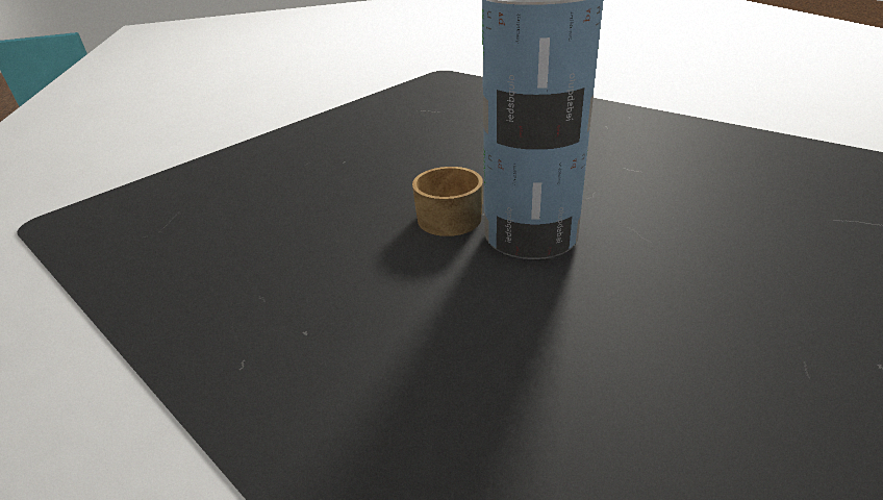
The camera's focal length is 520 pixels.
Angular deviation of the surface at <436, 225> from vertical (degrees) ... 3
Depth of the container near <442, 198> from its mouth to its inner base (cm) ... 2
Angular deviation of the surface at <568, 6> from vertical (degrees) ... 1
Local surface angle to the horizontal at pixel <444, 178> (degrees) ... 88
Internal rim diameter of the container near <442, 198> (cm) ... 4
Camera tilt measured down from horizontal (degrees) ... 34
